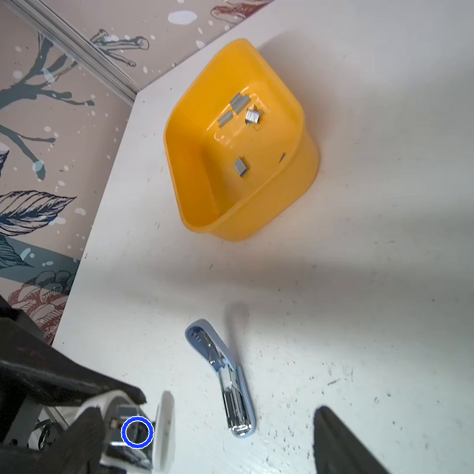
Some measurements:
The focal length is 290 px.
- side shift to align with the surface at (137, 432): 1.1 inches to the left
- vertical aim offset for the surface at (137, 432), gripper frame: 1.1 inches down
